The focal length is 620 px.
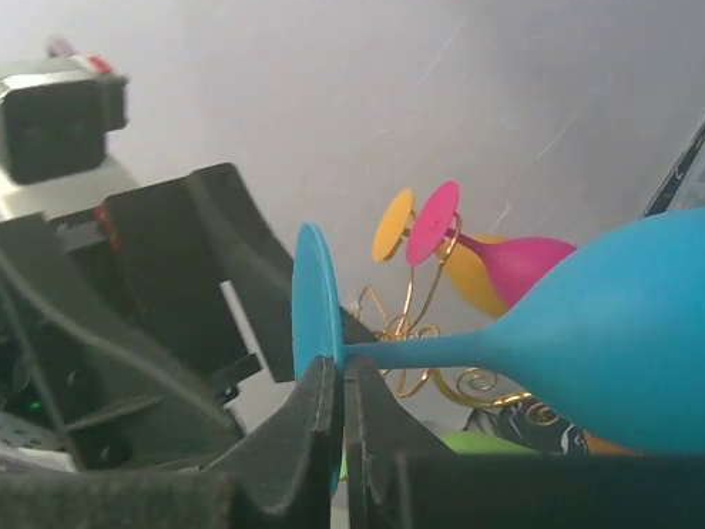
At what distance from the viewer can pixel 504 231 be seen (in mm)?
846

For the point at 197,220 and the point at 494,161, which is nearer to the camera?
the point at 197,220

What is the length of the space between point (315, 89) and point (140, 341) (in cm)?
58.9

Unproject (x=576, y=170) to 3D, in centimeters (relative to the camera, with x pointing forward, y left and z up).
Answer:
(82.8, -29.8, 12.5)

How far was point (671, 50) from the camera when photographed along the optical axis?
0.79 meters

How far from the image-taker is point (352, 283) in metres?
0.84

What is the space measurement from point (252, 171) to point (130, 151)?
0.482 feet

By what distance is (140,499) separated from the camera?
3.2 cm

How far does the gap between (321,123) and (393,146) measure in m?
0.10

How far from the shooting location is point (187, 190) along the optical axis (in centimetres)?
27.1

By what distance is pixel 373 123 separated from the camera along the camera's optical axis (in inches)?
30.25

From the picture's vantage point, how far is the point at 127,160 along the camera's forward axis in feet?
2.44

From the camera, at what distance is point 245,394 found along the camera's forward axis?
87.4 cm

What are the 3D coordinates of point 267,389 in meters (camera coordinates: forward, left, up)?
(0.875, 0.122, -0.179)

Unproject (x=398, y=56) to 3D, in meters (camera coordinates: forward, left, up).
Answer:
(0.744, -0.054, 0.247)

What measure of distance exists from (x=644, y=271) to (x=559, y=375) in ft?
0.12

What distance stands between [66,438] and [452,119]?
654 mm

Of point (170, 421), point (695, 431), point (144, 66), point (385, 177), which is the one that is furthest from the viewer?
point (385, 177)

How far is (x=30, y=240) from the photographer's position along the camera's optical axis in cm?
21.7

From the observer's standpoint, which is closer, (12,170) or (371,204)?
(12,170)

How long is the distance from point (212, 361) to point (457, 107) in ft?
1.93

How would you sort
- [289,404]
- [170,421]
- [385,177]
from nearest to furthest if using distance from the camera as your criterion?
[289,404], [170,421], [385,177]

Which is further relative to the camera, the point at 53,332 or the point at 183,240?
the point at 183,240
